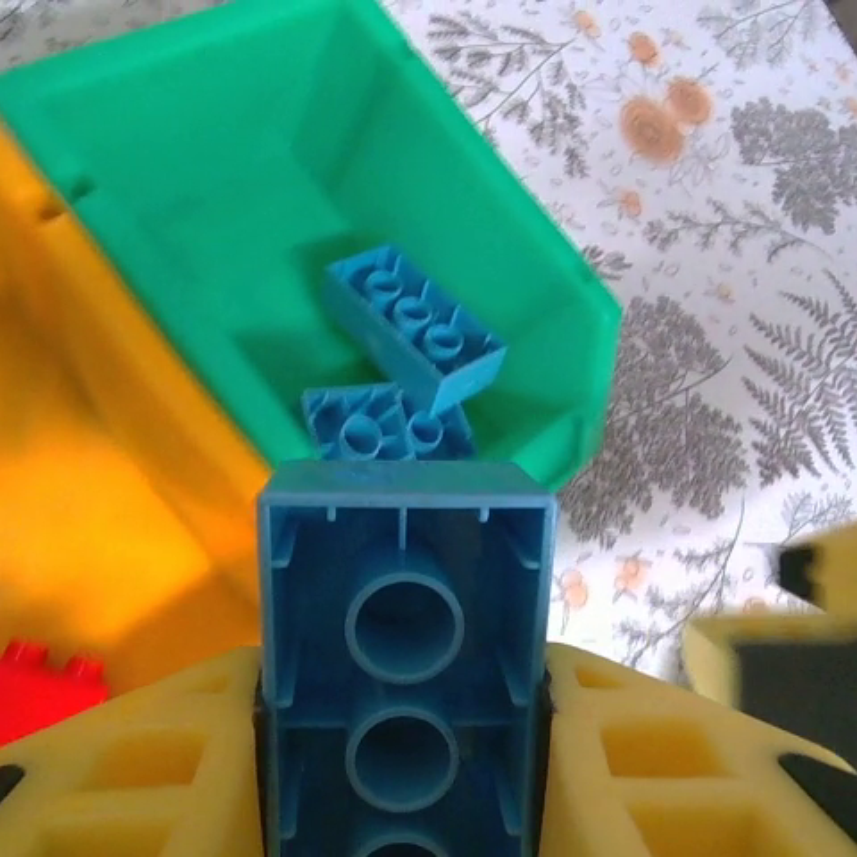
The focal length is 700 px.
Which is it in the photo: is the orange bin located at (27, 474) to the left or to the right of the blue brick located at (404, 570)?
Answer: Left
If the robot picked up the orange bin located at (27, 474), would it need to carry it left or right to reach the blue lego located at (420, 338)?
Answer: Right
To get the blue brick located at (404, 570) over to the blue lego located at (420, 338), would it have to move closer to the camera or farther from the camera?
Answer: Farther
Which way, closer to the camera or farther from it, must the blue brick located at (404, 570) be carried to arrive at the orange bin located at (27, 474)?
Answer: Farther
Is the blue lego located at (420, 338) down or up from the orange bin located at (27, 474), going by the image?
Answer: Up
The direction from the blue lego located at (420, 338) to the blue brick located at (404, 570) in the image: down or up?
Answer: Down
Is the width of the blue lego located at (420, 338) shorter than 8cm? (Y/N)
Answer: Y
